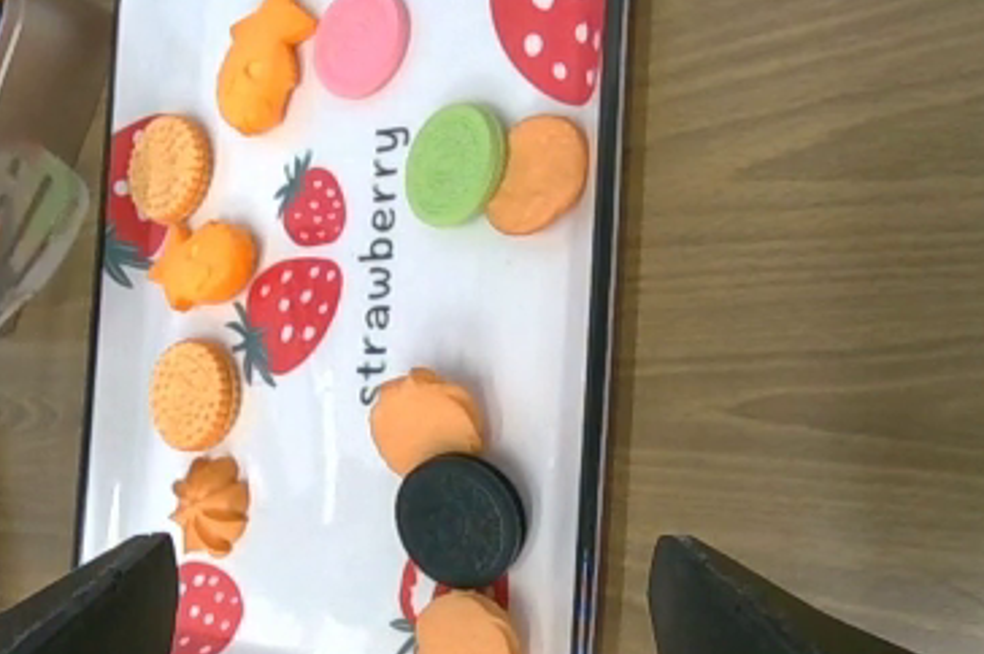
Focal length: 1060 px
**What is the distance between the camera and the green cookie located at (x=455, y=163) (m)? Round it.**
0.37 m

**How far ahead of the fingertips is the black cookie located at (x=458, y=517), measured along the gripper's pointing direction (m)? Round it.**
0.11 m

**Which way should I jog the tool to line it up with the black cookie located at (x=458, y=517), left or right?**
right

